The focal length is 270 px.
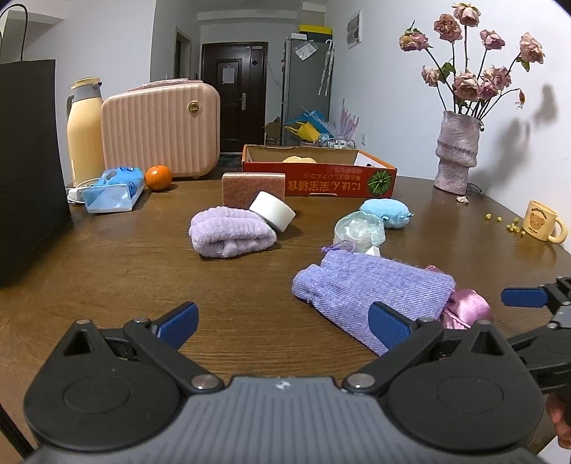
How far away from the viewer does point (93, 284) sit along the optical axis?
25.8cm

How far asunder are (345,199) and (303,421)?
20.54 inches

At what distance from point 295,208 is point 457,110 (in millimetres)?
573

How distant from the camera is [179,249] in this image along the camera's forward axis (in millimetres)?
338

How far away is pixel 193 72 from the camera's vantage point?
11.811ft

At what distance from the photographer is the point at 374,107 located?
5.571 ft

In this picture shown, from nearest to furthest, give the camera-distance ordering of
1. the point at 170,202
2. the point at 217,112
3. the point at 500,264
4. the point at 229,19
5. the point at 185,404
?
the point at 185,404
the point at 500,264
the point at 170,202
the point at 217,112
the point at 229,19

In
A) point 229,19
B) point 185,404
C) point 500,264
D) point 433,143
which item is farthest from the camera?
point 229,19

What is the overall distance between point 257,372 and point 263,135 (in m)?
4.926

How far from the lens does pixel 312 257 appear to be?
33.9 cm

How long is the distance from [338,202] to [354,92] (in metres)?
2.034

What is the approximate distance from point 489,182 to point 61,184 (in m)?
1.203

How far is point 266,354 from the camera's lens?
20.4cm

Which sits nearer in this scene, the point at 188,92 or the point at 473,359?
the point at 473,359

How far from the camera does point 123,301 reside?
241 mm

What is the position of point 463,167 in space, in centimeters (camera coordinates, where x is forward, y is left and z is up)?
(63.0, -52.2, 20.7)

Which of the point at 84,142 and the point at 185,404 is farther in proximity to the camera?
the point at 84,142

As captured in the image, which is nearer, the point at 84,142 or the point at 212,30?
the point at 84,142

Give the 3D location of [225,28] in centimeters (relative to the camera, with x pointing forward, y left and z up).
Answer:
(356.0, 103.3, 370.4)

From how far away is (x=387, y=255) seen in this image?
35.1cm

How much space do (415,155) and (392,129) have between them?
0.326 m

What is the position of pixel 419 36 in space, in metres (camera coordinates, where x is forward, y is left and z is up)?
(0.393, -0.291, 0.433)

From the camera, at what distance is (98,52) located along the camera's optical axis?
1840 millimetres
